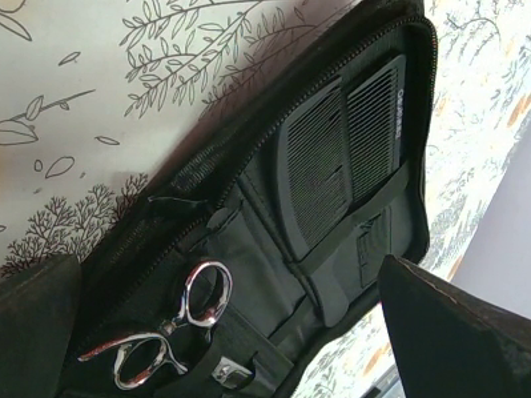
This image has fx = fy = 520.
Measured along the approach axis, the fingertips are short of the comb seen at 348,140 by 66 mm.
I need to move sideways to line up with the comb seen at 348,140, and the move is 45 mm to the right.
